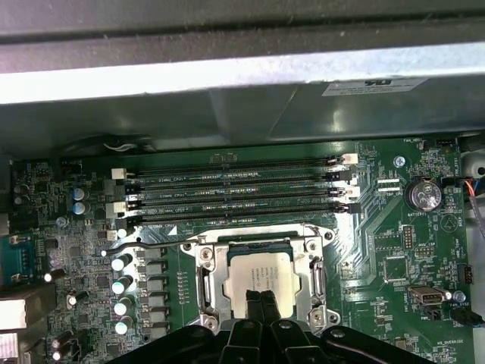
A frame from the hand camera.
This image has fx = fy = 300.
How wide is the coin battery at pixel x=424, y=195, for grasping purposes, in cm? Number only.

2.5

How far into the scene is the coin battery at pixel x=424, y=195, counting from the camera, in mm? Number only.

197

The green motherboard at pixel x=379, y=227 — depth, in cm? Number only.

20.2

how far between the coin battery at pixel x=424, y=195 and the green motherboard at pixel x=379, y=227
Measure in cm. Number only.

3.6

